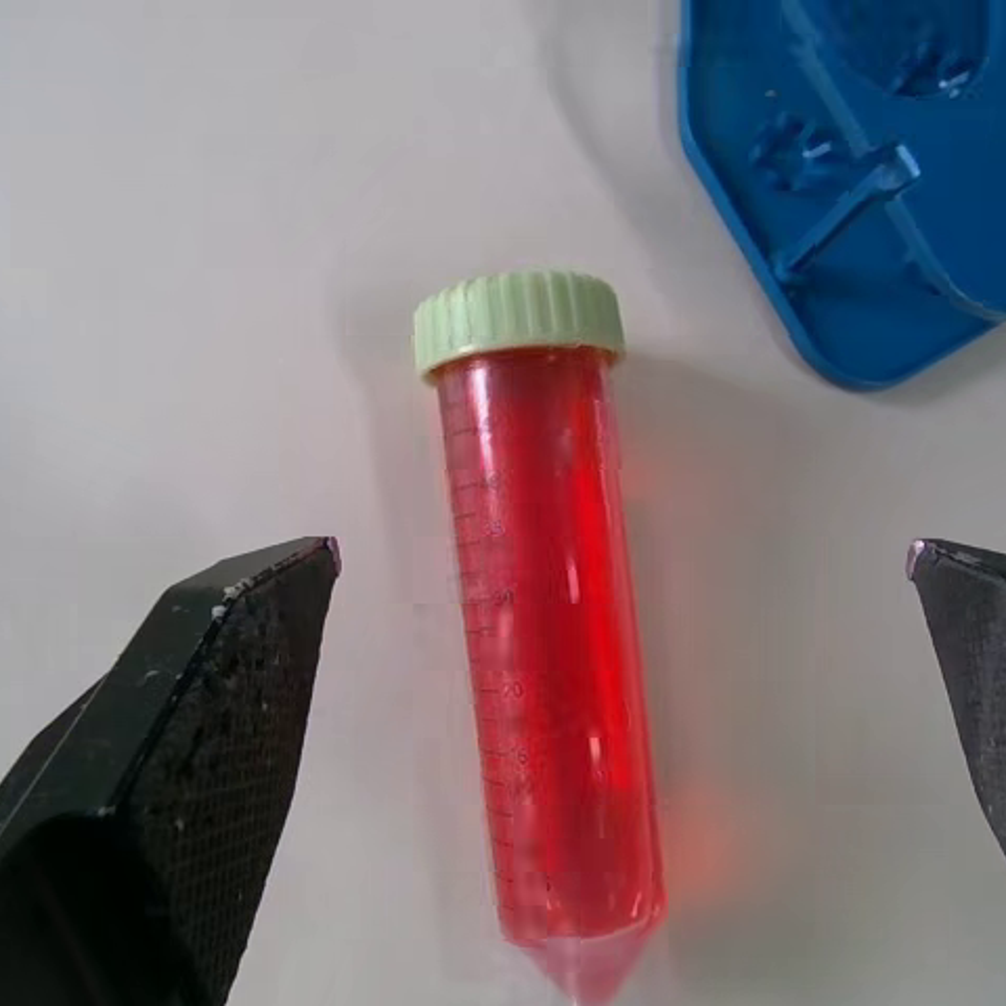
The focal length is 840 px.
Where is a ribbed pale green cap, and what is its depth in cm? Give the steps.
Position in the image: (516, 309)
Endpoints: (416, 330), (619, 308)
Size in pixels = √((619 - 416)² + (330 - 308)²) = 204 px
Real size ≈ 3.3 cm
Depth = focal length × real size / size in pixels = 840 × 3.3 / 204 = 13.6 cm
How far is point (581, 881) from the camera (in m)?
0.129
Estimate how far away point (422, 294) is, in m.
0.155
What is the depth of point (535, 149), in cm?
16.3
